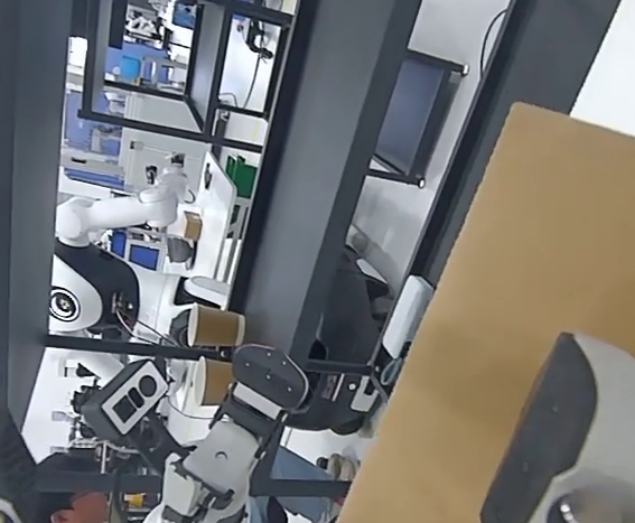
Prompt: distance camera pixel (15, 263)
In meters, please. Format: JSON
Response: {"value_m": 0.542}

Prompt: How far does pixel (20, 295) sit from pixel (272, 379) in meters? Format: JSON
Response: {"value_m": 0.372}

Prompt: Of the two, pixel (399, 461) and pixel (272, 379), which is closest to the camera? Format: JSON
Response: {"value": "pixel (399, 461)"}

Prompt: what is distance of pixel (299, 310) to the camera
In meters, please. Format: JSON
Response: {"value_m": 0.630}

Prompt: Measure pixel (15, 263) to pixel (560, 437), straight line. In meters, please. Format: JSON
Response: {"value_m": 0.582}

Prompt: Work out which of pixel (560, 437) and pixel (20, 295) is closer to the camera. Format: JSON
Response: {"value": "pixel (560, 437)"}

